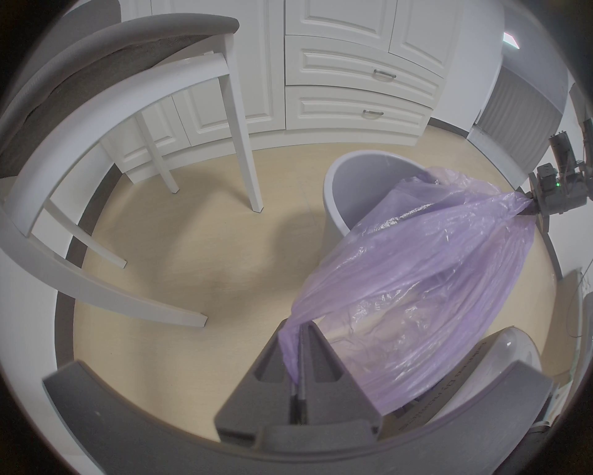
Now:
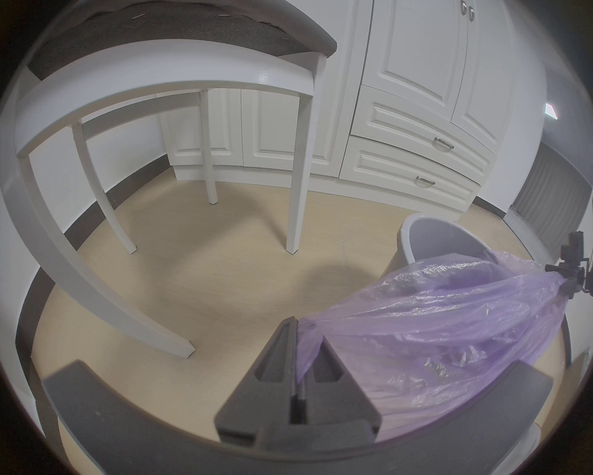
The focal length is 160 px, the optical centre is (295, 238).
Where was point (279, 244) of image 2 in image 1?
[246, 208]
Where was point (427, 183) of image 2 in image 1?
[376, 115]
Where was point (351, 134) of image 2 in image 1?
[287, 84]
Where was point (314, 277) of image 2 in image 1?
[283, 226]
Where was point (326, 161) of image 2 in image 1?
[269, 117]
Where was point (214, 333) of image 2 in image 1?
[218, 298]
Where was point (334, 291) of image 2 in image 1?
[303, 232]
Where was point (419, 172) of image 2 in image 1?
[364, 105]
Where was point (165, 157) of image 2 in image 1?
[114, 167]
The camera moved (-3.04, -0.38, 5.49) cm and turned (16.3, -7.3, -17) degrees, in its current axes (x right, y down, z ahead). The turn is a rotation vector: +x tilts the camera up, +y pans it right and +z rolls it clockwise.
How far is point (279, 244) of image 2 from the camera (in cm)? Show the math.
In image 1: (246, 208)
Lens distortion: small
Corrected for the turn = (246, 208) rotated by (-16.3, 7.3, 17) degrees = (272, 244)
Shift in x = 272 - 279 = -7 px, too small to triangulate
Estimated depth ≈ 44.1 cm
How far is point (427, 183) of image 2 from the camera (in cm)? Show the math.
In image 1: (376, 115)
Lens distortion: too large to triangulate
Estimated depth ≈ 57.7 cm
